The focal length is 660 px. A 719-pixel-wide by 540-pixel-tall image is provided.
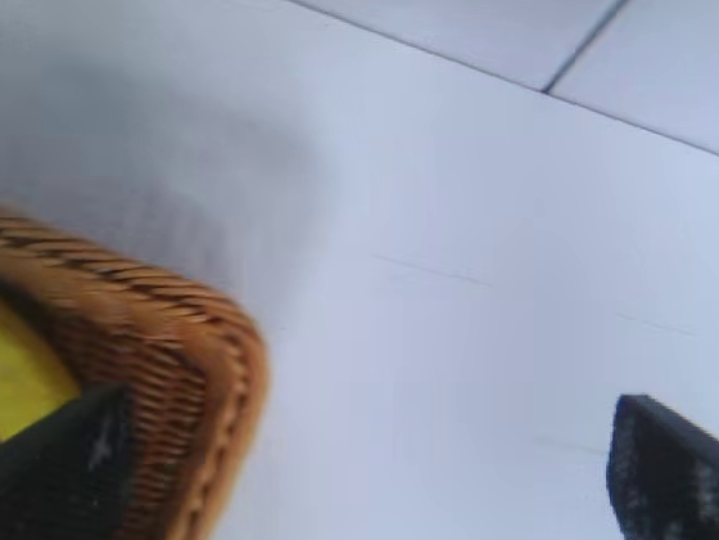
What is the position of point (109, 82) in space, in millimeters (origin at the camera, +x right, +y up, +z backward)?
(-129, 97, -346)

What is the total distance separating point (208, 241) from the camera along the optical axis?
1.112 ft

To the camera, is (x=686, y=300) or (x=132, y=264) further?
(x=686, y=300)

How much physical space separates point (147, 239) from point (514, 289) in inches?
7.52

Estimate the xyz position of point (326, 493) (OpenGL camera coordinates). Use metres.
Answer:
(-0.016, -0.110, -0.327)

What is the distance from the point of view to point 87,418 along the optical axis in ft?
0.341

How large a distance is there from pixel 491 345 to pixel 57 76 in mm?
263

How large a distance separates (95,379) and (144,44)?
0.174m

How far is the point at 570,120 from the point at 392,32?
0.108 m

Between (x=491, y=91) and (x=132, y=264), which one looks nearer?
(x=132, y=264)

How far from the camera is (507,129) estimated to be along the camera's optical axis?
0.357 meters

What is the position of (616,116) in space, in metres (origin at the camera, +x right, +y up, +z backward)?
(0.141, 0.084, -0.360)

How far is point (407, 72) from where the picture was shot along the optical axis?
1.172 ft

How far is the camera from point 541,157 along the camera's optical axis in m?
0.356

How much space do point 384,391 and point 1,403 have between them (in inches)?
6.74

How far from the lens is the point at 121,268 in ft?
0.879

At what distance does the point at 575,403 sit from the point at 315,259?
154 mm

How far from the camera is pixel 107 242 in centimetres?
33.6

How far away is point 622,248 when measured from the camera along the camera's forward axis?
0.351 meters

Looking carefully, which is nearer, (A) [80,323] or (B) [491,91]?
(A) [80,323]

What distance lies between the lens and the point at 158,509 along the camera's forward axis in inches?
11.27
